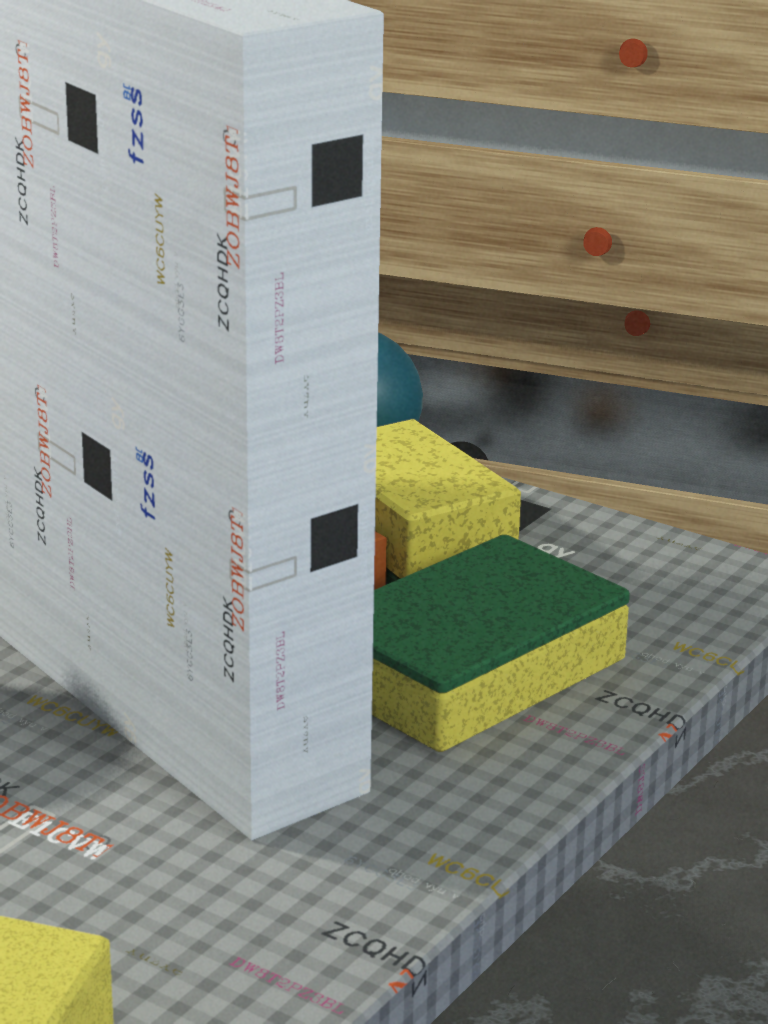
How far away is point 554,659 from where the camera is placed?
0.847 m

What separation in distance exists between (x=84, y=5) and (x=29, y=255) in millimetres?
109

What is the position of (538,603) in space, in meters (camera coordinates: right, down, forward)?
(0.061, 0.036, 0.858)

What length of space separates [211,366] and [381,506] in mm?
236

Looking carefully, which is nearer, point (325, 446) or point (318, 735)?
point (325, 446)

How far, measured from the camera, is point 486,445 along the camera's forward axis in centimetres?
256.9

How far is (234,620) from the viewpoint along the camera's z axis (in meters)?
0.733

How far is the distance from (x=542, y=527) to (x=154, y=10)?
0.383 metres

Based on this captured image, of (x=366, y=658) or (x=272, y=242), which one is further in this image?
(x=366, y=658)

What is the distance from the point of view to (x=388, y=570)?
93.8cm

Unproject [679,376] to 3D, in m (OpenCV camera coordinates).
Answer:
(0.319, -0.146, 2.364)

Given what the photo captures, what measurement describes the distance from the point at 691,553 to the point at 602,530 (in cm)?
4.3

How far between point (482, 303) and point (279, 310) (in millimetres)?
1733

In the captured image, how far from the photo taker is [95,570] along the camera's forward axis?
80.7 cm

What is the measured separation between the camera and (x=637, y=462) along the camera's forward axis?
8.246 ft

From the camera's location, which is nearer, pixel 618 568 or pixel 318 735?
pixel 318 735

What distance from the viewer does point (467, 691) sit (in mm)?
814

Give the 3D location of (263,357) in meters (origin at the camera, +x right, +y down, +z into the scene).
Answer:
(-0.038, -0.049, 0.689)

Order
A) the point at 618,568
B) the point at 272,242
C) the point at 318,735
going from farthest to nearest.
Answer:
1. the point at 618,568
2. the point at 318,735
3. the point at 272,242

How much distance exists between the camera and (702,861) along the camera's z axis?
1864 millimetres

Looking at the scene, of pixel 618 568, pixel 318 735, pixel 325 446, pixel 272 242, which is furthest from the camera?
pixel 618 568

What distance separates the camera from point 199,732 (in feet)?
2.539

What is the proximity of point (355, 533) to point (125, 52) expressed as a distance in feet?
0.576
